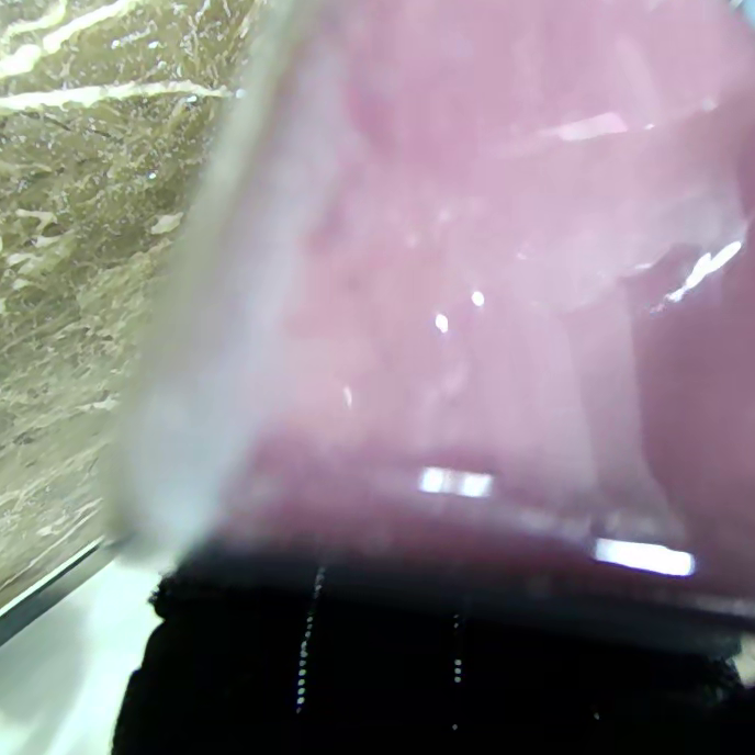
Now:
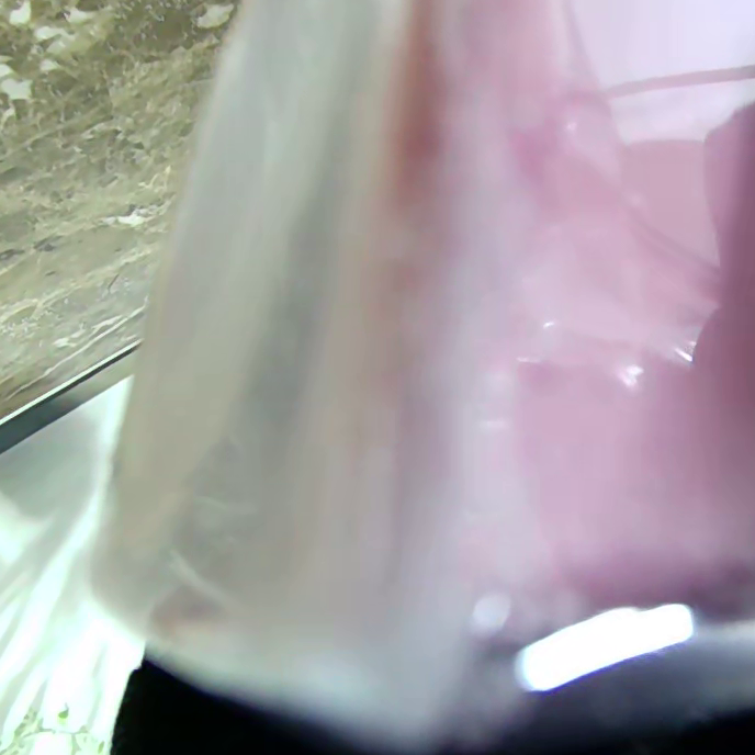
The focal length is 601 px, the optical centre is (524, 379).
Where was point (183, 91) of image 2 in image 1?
[145, 287]
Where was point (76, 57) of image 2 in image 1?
[44, 273]
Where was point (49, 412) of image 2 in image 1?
[37, 605]
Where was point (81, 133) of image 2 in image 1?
[53, 334]
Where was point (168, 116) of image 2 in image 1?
[133, 309]
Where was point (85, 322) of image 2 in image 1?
[67, 507]
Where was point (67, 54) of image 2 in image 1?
[36, 272]
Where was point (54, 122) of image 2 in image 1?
[27, 329]
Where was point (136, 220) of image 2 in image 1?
[111, 403]
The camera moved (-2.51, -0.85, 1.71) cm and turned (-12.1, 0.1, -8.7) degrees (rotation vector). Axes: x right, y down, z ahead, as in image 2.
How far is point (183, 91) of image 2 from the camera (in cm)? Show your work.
In image 1: (145, 287)
Lens distortion: small
Corrected for the turn = (145, 287) rotated by (12.1, -0.1, 8.7) degrees = (147, 89)
Shift in x = 147 - 183 = -36 px
Pixels from centre = 147 - 524 = -377 px
Depth = (focal length · move right - pixels from centre · move ahead) / shift = (601 · (-2.51) - (-377) · 1.71) / (-36) = (-1508.51 - (-644.67)) / (-36) = -863.84 / (-36) = 24.0 cm
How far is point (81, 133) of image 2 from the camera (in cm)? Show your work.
In image 1: (53, 334)
Lens distortion: small
Corrected for the turn = (53, 334) rotated by (12.1, -0.1, 8.7) degrees = (49, 126)
Shift in x = 49 - 81 = -32 px
Pixels from centre = 49 - 524 = -475 px
Depth = (focal length · move right - pixels from centre · move ahead) / shift = (601 · (-2.51) - (-475) · 1.71) / (-32) = (-1508.51 - (-812.25)) / (-32) = -696.26 / (-32) = 21.8 cm
